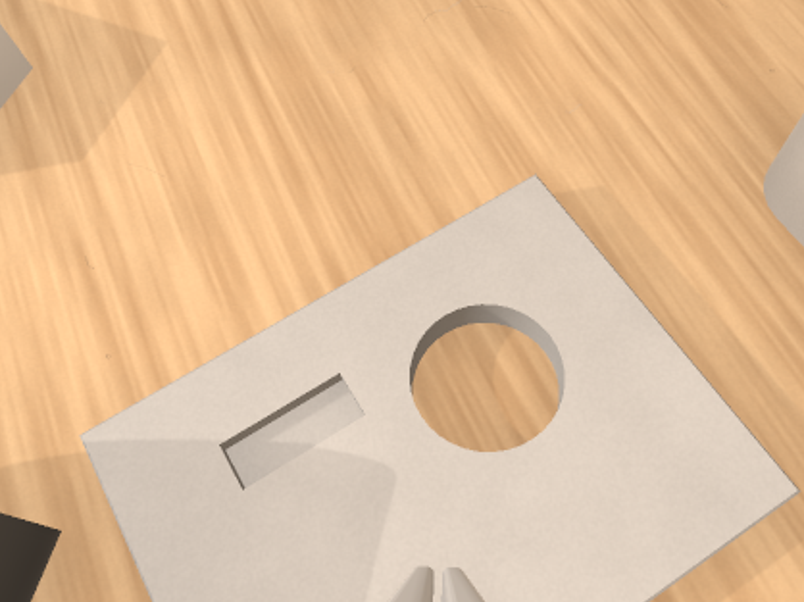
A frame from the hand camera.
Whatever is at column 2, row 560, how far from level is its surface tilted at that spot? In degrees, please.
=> 78 deg.
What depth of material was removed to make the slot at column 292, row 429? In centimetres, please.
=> 0.4 centimeters.
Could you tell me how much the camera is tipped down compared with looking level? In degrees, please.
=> 65 deg.
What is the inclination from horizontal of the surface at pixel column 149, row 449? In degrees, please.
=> 0 deg.
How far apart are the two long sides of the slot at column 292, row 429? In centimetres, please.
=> 1.0 centimeters.
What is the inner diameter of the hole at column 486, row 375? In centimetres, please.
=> 2.9 centimeters.
